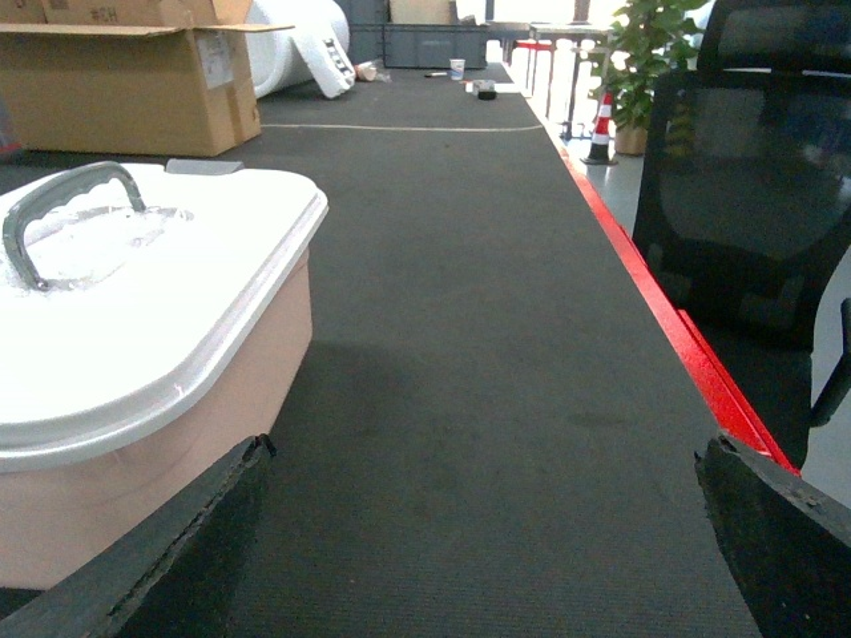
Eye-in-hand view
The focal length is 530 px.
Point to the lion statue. Lion statue not found.
Which way, and how far, should the hand shift sideways to be centered on the grey handle @ 60,200? [mm] 243 millimetres to the left.
